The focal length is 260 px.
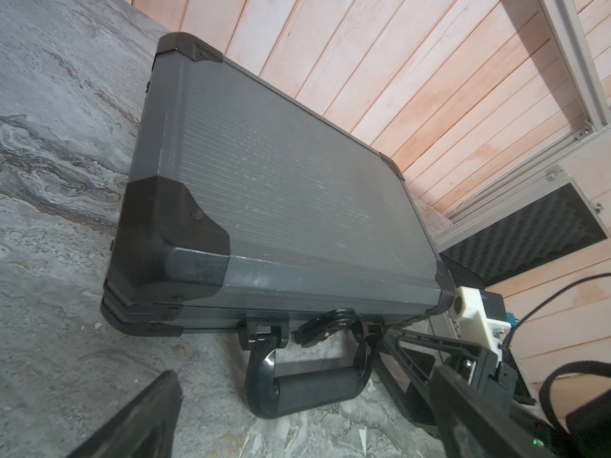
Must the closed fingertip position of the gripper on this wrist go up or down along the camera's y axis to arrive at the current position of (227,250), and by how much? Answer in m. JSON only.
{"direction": "up", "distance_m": 0.042}

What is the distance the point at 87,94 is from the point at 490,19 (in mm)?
609

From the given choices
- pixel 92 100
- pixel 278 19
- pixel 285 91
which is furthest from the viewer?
pixel 285 91

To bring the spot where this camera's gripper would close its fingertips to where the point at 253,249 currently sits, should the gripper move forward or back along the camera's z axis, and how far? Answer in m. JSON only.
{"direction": "forward", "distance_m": 0.047}

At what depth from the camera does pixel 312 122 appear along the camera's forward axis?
0.891ft

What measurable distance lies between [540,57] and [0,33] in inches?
31.14

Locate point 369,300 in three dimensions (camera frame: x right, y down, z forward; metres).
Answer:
(0.051, 0.054, 0.203)

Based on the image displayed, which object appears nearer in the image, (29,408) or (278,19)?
(29,408)

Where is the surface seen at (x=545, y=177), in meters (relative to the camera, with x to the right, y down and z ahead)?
(0.324, -0.065, 0.348)

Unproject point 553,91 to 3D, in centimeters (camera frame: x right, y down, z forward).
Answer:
(53.6, -27.8, 55.9)

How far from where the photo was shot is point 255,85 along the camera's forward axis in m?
0.234

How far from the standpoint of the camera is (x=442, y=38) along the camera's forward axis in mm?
463

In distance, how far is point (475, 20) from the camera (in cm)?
45.0

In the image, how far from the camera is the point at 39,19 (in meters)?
0.261

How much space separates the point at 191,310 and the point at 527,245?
542 mm

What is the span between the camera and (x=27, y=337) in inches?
5.65

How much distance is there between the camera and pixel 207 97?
0.184 metres

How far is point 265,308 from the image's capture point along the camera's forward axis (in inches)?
6.71

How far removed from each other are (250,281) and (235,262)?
0.046ft

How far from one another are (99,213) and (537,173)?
2.949 ft

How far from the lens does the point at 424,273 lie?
0.255 m

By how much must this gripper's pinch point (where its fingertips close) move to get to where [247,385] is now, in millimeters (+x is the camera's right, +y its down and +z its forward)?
(-41, 49, 82)

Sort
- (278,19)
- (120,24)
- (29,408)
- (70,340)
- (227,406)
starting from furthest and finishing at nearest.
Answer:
(278,19) > (120,24) > (227,406) > (70,340) > (29,408)

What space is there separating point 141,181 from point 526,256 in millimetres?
598

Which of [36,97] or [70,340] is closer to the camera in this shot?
[70,340]

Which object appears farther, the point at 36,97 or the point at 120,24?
the point at 120,24

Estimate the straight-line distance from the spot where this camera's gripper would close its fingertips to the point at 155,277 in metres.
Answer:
0.077
